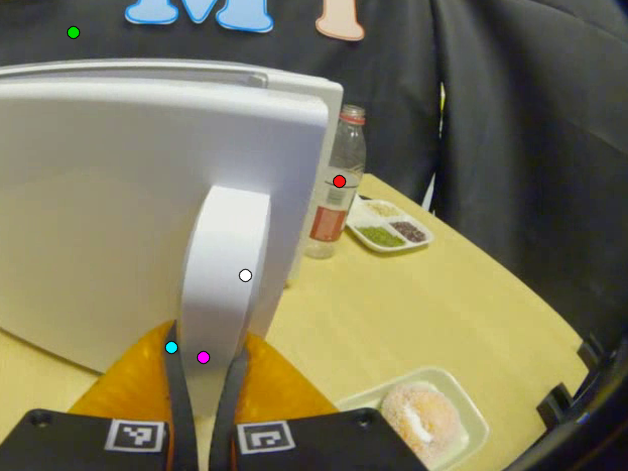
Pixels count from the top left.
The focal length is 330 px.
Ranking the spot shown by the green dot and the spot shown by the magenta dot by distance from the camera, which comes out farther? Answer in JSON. {"estimate": "spot shown by the green dot"}
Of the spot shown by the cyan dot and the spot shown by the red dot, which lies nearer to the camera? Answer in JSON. {"estimate": "spot shown by the cyan dot"}
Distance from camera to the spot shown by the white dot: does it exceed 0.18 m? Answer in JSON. {"estimate": false}
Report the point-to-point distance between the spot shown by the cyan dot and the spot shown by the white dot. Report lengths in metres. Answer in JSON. {"estimate_m": 0.051}
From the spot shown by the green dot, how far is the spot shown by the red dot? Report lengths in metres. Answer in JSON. {"estimate_m": 0.631}
